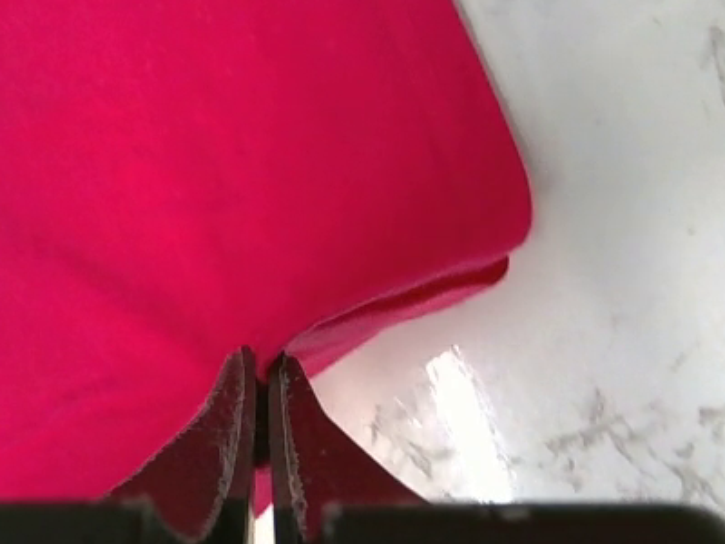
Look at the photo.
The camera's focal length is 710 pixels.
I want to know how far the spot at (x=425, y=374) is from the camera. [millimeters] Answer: That's 239 mm.
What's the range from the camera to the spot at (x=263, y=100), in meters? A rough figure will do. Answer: Looks like 0.24 m.
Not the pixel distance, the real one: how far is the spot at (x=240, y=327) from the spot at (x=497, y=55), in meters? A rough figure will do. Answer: Roughly 0.13 m in a straight line.
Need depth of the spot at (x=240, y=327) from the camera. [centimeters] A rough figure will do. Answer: Estimated at 26 cm.
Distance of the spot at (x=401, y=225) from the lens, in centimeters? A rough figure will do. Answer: Approximately 23 cm.
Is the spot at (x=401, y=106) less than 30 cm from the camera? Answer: yes
